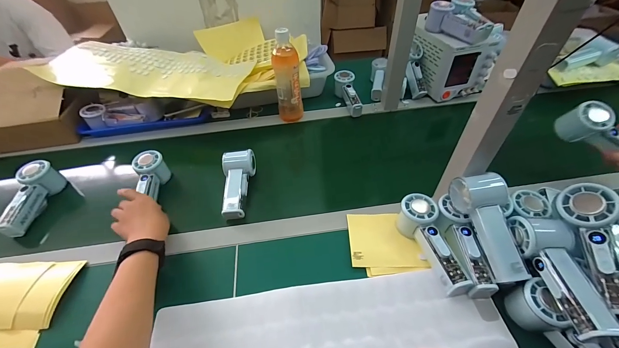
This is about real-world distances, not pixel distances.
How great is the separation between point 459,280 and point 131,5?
3.351 ft

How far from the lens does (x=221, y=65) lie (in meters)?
0.735

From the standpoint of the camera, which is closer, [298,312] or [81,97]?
[298,312]

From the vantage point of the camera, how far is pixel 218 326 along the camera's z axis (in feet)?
1.230

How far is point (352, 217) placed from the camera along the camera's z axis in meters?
0.483

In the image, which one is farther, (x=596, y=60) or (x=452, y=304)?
(x=596, y=60)

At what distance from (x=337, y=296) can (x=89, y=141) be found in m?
0.711

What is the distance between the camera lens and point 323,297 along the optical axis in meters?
0.382

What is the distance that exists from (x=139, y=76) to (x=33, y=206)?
36.2cm

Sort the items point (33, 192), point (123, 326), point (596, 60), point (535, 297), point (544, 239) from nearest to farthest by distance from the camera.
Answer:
point (123, 326), point (535, 297), point (544, 239), point (33, 192), point (596, 60)

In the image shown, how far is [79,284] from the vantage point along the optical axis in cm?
43.8

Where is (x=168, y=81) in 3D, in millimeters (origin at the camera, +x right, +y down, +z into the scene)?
(-357, -235, 675)

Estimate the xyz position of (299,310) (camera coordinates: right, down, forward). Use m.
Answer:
(-0.014, 0.190, 0.372)

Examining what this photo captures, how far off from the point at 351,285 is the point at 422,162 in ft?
1.739

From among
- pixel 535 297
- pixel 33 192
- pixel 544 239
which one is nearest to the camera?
pixel 535 297

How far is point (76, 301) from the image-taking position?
426 millimetres

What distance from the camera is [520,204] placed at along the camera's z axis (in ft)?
1.403

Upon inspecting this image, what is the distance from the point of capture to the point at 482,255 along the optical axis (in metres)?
0.385

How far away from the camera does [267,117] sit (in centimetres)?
72.3

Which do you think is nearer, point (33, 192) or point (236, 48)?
point (33, 192)

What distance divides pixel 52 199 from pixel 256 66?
0.559 metres

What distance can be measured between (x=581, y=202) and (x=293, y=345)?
427 mm

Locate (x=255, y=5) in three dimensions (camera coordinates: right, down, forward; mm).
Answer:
(-163, -504, 796)
